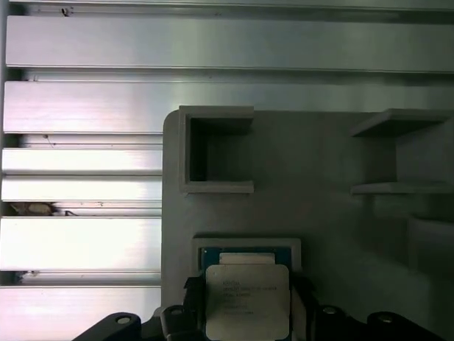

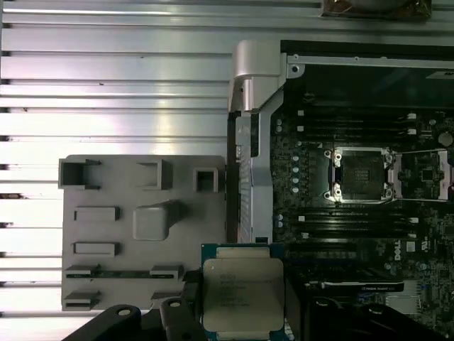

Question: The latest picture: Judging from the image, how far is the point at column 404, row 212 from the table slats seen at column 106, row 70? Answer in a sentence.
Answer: It's about 0.452 meters.

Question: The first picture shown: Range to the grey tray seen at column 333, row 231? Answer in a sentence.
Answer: It's roughly 0.164 meters from the lens.

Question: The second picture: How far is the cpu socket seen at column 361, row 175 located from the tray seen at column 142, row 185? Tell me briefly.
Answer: ~0.295 meters

